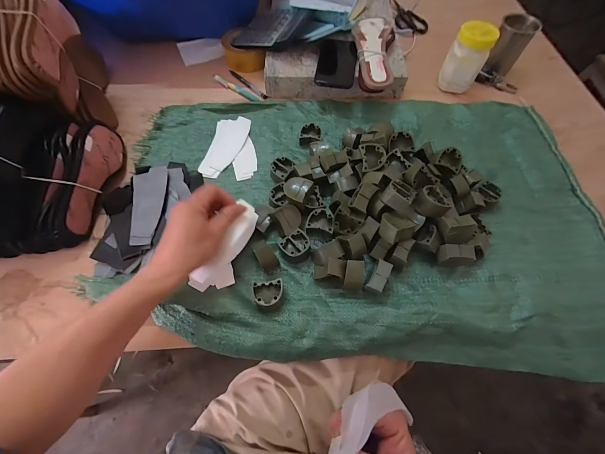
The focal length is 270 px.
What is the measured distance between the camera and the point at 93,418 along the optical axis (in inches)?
36.28

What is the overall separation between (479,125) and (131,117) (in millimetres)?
717

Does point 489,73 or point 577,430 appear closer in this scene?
point 489,73

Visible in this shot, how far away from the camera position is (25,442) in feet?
0.791

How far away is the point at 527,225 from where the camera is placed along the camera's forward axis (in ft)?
1.476

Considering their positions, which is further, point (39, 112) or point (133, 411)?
point (133, 411)

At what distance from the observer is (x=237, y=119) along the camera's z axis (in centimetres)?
55.8

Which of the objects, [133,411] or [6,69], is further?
[133,411]

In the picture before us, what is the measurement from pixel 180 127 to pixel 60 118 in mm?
182

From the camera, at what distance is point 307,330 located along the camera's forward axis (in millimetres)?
377

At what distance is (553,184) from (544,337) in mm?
275

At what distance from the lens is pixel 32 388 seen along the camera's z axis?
0.245m

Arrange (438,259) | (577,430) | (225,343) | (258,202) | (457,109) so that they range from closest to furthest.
(225,343) < (438,259) < (258,202) < (457,109) < (577,430)

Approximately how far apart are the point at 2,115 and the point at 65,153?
8.4 cm

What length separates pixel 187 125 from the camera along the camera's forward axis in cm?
55.0

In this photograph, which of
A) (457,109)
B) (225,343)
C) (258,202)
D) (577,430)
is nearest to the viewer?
(225,343)

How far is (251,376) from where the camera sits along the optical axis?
1.450ft

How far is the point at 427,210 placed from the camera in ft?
1.329

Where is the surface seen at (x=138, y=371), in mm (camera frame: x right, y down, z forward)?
(-616, 543, 1018)

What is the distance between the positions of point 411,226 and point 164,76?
2.094 ft

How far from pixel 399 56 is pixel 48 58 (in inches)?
24.72

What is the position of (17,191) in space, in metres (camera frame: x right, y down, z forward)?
(-0.406, -0.051, 0.386)

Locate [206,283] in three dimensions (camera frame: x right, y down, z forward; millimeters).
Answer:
(-137, 81, 388)
